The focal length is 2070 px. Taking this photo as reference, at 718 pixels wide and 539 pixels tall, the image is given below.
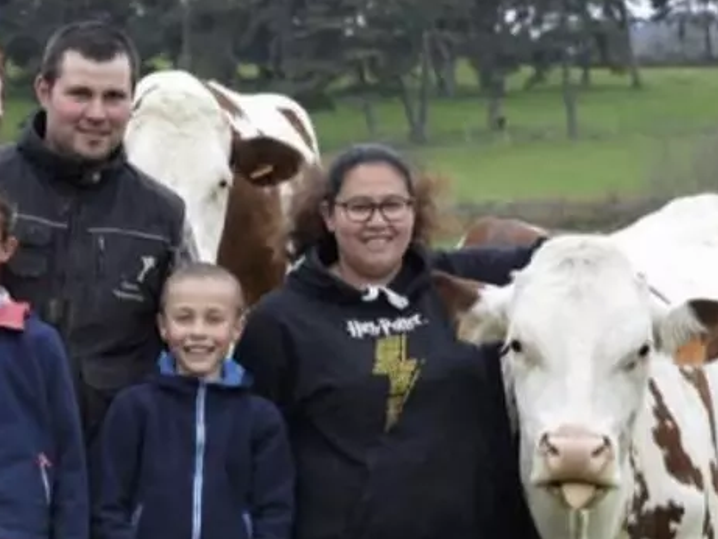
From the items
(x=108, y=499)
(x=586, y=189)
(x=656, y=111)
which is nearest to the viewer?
(x=108, y=499)

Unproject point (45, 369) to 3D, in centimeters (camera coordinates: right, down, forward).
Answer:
(-70, 22, 461)

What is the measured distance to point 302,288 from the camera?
15.9 ft

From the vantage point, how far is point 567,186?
5421cm

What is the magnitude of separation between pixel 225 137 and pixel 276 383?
3244 millimetres

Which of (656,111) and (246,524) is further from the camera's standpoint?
(656,111)

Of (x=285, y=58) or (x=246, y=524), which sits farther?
(x=285, y=58)

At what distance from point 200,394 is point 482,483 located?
725 mm

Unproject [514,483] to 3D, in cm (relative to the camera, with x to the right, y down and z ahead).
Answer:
(38, 52, 507)

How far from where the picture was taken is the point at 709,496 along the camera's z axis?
5.60 m

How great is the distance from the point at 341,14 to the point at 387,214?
60567 mm

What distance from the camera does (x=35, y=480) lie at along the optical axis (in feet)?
15.0

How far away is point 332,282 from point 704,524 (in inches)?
53.4

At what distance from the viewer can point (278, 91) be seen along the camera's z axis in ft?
196

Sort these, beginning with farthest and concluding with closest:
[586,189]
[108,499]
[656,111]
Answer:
[656,111], [586,189], [108,499]

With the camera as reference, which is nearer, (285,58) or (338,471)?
(338,471)

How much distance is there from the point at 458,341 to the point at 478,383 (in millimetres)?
111

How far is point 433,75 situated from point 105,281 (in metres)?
67.5

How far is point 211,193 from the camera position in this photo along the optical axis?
25.4 ft

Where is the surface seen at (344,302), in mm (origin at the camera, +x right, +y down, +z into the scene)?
(-33, 78, 4809)

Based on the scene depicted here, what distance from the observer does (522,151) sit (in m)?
61.9

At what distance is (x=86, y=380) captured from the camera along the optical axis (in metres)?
4.91

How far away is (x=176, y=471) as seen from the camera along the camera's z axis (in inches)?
182
